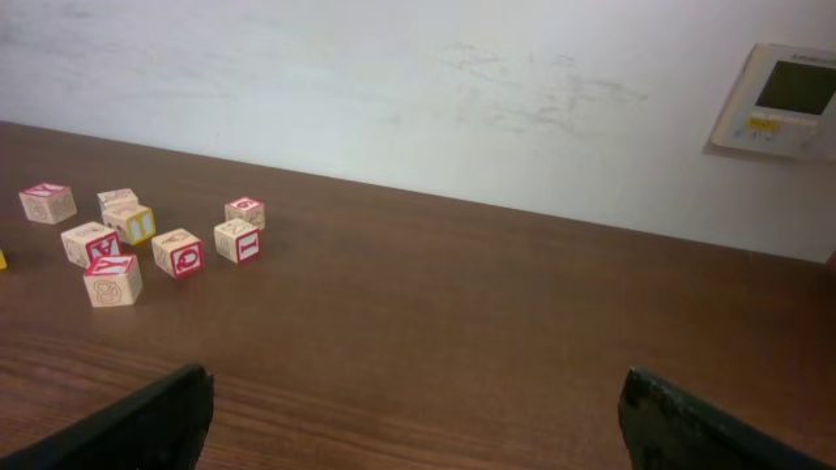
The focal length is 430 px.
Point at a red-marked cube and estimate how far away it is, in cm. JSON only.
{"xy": [176, 252], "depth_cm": 37.4}
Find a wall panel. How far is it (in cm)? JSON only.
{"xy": [784, 97], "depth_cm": 51.7}
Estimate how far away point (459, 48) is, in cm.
53.9
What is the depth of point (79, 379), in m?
0.28
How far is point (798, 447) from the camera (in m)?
0.31
